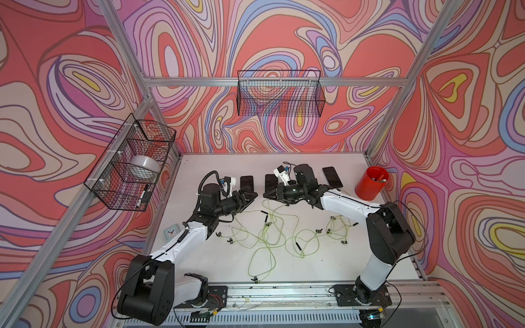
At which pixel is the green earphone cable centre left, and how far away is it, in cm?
(259, 279), 79.6 cm
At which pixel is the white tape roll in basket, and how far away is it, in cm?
(147, 162), 75.3 cm
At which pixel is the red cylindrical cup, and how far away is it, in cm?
(374, 178), 101.3 cm
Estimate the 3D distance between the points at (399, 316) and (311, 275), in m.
0.31
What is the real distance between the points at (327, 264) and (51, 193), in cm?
94.0
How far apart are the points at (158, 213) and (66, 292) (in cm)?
47.9
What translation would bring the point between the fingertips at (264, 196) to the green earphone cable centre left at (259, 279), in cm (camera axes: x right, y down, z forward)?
-1.7, 32.3, -3.7
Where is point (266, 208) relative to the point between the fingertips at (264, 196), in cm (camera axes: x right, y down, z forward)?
1.1, 7.3, 14.3
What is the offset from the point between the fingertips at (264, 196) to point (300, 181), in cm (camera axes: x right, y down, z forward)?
13.2, -7.0, -10.6
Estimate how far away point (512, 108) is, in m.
0.54
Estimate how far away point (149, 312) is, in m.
0.41
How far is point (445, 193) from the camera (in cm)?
73.5
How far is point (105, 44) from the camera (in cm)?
71.1
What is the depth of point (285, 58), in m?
0.87
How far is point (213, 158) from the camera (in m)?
1.25
